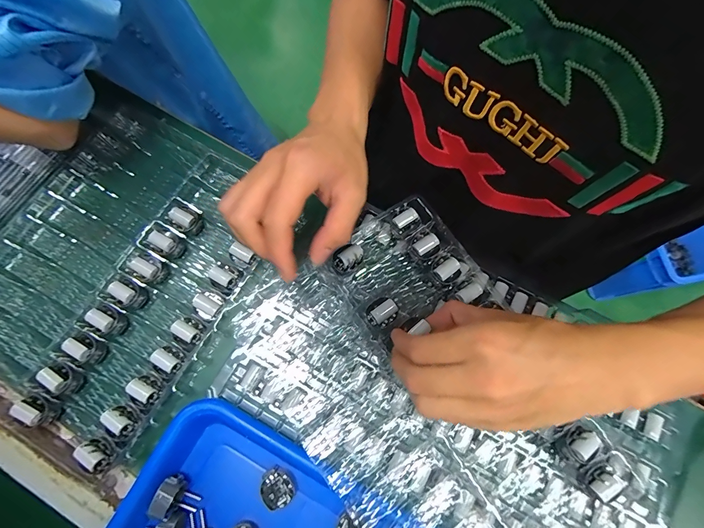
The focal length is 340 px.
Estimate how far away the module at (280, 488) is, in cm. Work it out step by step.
Edges: (276, 465), (276, 510)
True size ~ 3.6 cm
Apparent size = 510 - 465 = 45 px
Distance from the camera = focal length * true size / apparent size = 340 * 3.6 / 45 = 27.2 cm
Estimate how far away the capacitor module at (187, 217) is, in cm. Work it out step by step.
Edges: (168, 210), (201, 230)
True size ~ 3.7 cm
Apparent size = sqrt((201 - 168)**2 + (230 - 210)**2) = 39 px
Distance from the camera = focal length * true size / apparent size = 340 * 3.7 / 39 = 32.3 cm
